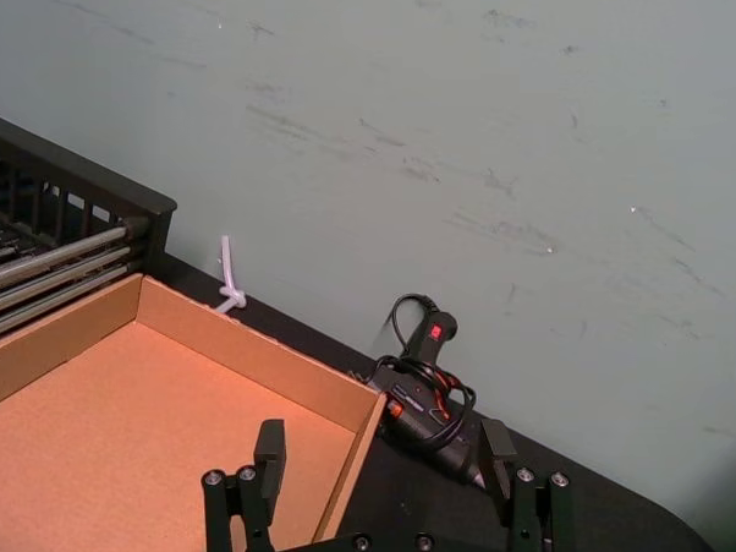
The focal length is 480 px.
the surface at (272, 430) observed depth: 170mm
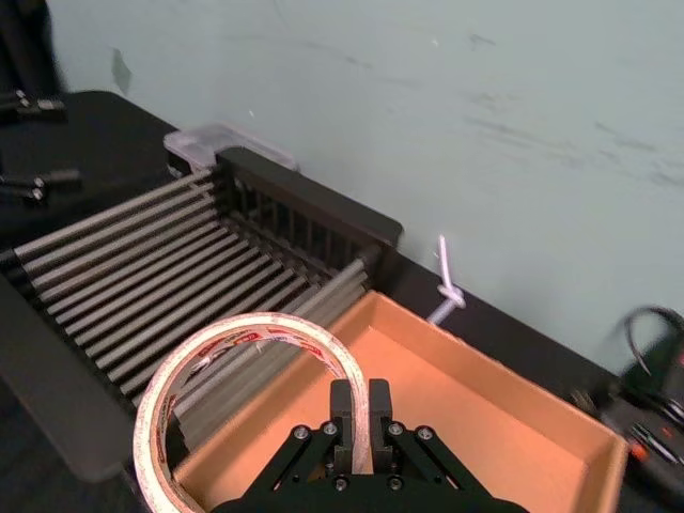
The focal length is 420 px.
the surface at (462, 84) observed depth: 336mm
